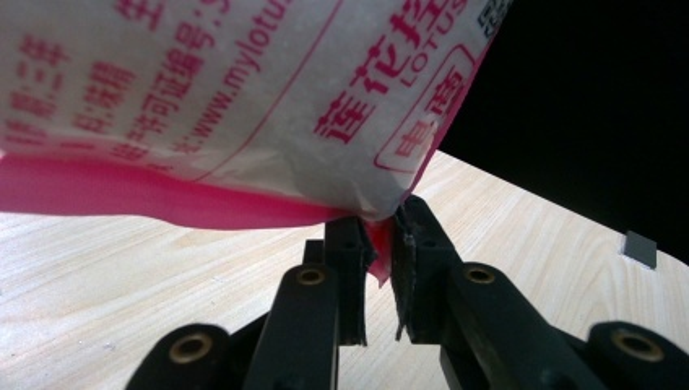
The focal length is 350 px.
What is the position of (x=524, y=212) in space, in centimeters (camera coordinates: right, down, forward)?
(15.2, 1.4, 29.7)

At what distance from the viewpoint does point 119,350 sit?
0.133 m

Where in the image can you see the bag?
(244, 98)

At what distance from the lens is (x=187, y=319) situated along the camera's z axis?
149 mm

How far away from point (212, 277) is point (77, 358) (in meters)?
0.058

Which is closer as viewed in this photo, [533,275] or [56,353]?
[56,353]

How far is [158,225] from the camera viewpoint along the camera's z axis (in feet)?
0.637

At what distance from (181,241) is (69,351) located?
2.71 inches

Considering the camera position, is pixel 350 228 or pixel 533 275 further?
pixel 533 275

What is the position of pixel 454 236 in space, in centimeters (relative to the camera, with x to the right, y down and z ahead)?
(7.6, 2.8, 24.4)

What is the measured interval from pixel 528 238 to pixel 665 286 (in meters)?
0.093

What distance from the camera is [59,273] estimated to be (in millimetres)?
156

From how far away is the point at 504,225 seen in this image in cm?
27.1

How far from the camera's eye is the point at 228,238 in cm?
19.6

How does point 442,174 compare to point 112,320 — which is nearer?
point 112,320

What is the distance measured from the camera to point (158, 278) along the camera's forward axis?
0.164 meters

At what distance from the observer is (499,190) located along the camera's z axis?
323 millimetres

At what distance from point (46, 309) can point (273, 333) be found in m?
0.141
